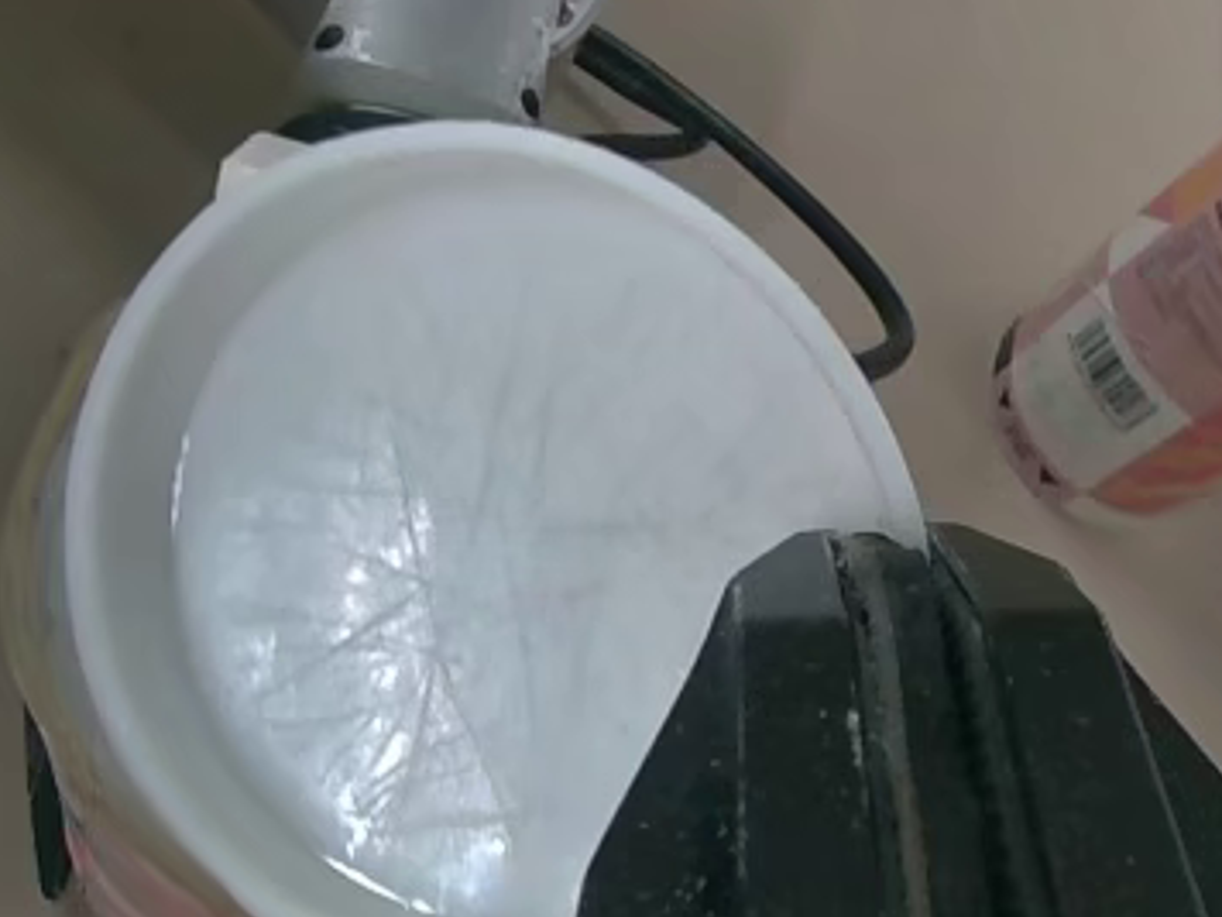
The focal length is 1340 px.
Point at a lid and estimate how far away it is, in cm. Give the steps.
Position in the image: (447, 424)
Endpoints: (185, 851), (696, 200)
Apparent size = √((696 - 185)² + (851 - 200)²) = 828 px
Actual size ≈ 6.4 cm
Distance = focal length × actual size / apparent size = 1340 × 6.4 / 828 = 10.4 cm
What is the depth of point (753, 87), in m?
0.358
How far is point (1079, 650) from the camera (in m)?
0.072
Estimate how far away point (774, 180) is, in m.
0.327
